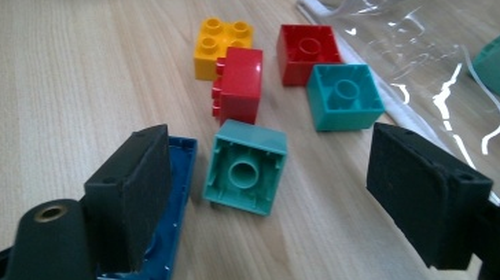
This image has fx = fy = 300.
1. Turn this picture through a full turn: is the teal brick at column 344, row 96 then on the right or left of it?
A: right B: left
A
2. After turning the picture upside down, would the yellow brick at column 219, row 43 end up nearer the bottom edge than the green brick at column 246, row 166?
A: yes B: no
A
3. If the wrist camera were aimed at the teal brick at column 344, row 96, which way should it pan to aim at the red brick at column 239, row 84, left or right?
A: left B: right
A
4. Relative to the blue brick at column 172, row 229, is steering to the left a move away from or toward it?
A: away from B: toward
B
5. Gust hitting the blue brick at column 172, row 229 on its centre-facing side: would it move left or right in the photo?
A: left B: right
A
